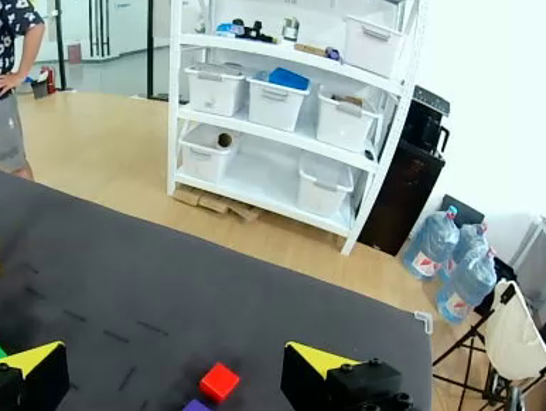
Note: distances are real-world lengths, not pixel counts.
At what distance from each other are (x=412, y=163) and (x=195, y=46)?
121.9cm

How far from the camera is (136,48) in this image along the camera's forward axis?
2830 mm

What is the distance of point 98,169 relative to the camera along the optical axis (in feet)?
5.923

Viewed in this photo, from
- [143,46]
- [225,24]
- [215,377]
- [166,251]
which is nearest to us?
[215,377]

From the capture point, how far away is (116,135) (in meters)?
2.254

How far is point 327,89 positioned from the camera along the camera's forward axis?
5.373 ft

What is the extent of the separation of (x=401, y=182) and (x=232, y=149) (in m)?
0.927

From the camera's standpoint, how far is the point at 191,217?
5.317ft

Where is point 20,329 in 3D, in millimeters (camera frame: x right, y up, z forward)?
(-310, -154, 252)

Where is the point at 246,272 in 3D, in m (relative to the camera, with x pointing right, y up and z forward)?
(-0.038, -0.101, 0.443)

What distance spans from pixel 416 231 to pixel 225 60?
1.581 meters

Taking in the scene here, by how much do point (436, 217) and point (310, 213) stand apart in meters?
0.763

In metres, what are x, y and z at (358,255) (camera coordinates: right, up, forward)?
(0.510, -0.273, 1.690)

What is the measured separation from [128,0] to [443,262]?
3.705 meters

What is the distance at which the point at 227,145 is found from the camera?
1.485 metres

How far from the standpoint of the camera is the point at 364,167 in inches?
55.80

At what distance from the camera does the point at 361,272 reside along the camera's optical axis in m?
1.584

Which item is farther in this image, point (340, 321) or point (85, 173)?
point (85, 173)

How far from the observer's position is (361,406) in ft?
0.210

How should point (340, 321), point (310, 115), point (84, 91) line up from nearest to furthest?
point (340, 321)
point (310, 115)
point (84, 91)

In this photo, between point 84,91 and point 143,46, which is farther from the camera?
point 84,91

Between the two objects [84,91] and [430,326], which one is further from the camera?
[84,91]

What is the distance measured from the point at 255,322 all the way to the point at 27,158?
7.839 feet
